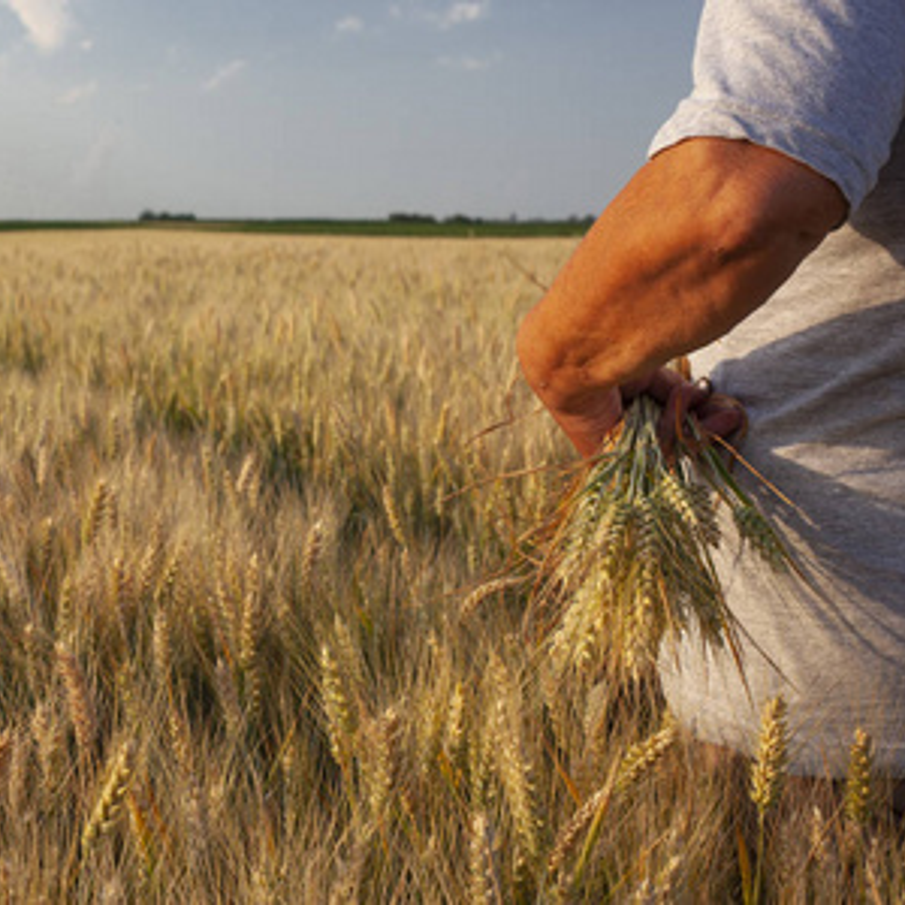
What's the distance from my viewpoint to the bundle of wheat in meters? Round it. -> 0.92 meters.
point (776, 191) or point (849, 565) nearer to camera -> Point (776, 191).
Estimate the camera's range to point (879, 426). Answer in meters. Round it. -> 1.05 meters.
Estimate the distance between the camera and point (686, 149). Answer in meters. Round it. -> 0.80 meters.
Please give distance of point (776, 191) from the bundle of wheat at (647, 547). Answer in meters. Round it. -> 0.29 meters.
What is the distance between point (849, 565) and point (879, 426), measured point to point in meters? Round it. -> 0.13 meters.
